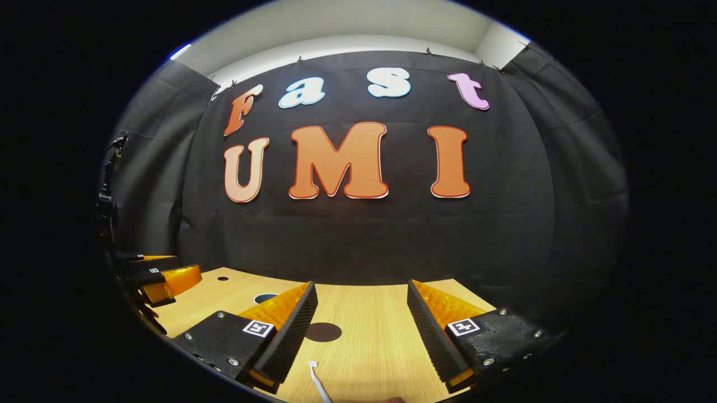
Of the dark round coaster at pixel <323, 332> and the spot at pixel <433, 276>, the shallower in depth is the dark round coaster at pixel <323, 332>.
The estimated depth of the spot at pixel <457, 287> from the camera is 51 cm.
Along the camera's viewing axis, the spot at pixel <413, 225> is 58 cm out.
Of the spot at pixel <267, 318> and the spot at pixel <246, 276>, the one farther from the camera is the spot at pixel <246, 276>.
Checking the spot at pixel <468, 224> against the spot at pixel <228, 102>, the farther from the camera turns out to be the spot at pixel <228, 102>.
The dark round coaster at pixel <323, 332> and the spot at pixel <228, 102> are 136 cm apart.
